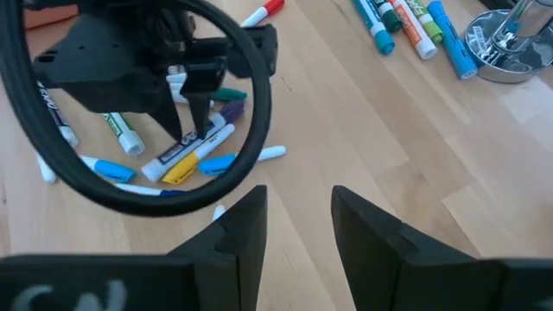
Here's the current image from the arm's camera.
[request] To keep a napkin apart from the light blue cap near (383, 38), which side of the photo, right or left, should it be placed on?
[reply] Left.
[request] Nudging the light blue cap near (383, 38) sideways with fingers on its left side in the camera's view: toward the gripper or away from the gripper?
[reply] Away from the gripper.
